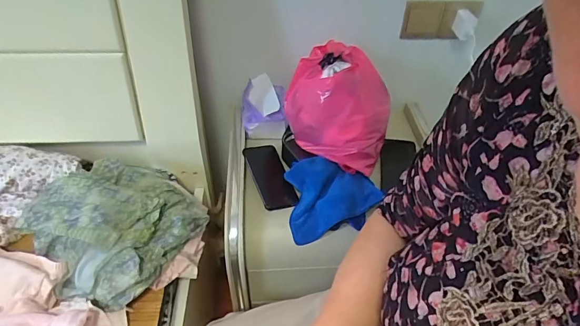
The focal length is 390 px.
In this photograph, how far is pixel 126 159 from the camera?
0.89 metres

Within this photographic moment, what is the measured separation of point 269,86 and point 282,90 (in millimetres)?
54

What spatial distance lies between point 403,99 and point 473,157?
760 mm

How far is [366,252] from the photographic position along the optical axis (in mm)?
416

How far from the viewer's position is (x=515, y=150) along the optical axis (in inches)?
9.49

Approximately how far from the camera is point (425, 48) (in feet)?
3.04

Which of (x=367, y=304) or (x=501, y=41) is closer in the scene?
(x=501, y=41)

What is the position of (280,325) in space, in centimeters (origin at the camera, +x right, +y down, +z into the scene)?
(-1.4, 22.9, 55.8)

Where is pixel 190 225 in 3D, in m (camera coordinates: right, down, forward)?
(-0.187, 0.118, 0.741)

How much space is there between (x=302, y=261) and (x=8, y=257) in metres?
0.52

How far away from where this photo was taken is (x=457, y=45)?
94.3 centimetres

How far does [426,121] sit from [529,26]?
82.7cm

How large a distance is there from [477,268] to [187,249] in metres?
0.58

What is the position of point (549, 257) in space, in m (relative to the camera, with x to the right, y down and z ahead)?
(0.147, 0.054, 0.224)

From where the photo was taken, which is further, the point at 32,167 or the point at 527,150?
the point at 32,167

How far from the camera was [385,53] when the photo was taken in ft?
3.06

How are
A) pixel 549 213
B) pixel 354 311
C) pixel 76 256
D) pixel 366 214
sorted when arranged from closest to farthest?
1. pixel 549 213
2. pixel 354 311
3. pixel 76 256
4. pixel 366 214

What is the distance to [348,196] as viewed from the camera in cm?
78.9

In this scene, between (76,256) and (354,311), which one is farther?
(76,256)

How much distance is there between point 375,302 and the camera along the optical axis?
1.302 feet

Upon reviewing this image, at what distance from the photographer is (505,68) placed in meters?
0.26

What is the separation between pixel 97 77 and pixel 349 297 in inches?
26.49

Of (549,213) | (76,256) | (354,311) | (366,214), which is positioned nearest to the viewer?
(549,213)
